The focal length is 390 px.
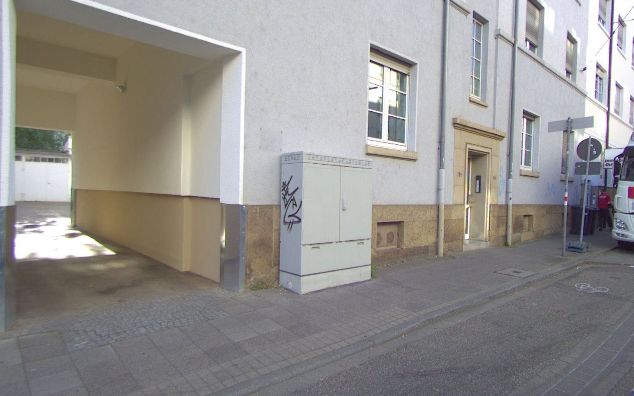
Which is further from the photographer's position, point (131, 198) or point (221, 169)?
point (131, 198)

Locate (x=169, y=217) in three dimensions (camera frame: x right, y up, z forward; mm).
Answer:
(-2564, -329, 6887)

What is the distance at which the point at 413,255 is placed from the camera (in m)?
7.63

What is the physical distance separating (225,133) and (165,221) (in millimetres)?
2586

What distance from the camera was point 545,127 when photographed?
12182mm

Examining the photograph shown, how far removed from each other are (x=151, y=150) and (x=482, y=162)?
784cm

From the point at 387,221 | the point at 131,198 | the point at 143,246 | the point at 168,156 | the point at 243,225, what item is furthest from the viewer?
the point at 131,198

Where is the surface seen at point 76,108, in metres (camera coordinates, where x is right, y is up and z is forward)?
(-7.67, 2.76, 12.71)

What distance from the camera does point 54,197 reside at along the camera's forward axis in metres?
25.2

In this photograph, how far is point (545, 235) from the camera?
12459 millimetres

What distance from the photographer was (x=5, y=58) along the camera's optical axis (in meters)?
3.60

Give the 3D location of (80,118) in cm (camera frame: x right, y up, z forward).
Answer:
(-720, 234, 1215)

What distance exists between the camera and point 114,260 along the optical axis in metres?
7.05

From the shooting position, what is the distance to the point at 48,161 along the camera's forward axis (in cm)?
3031

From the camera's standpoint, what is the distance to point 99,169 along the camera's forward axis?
10.4 m

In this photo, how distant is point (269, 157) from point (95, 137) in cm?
754

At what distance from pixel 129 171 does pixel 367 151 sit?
5.19 m

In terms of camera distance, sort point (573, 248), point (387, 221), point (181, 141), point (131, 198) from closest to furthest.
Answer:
point (181, 141) < point (387, 221) < point (131, 198) < point (573, 248)

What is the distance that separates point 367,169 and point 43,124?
37.1 feet

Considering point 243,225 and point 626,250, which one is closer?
point 243,225

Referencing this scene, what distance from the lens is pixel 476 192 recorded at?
396 inches

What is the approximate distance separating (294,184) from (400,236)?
3.11 meters

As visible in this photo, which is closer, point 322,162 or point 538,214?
point 322,162
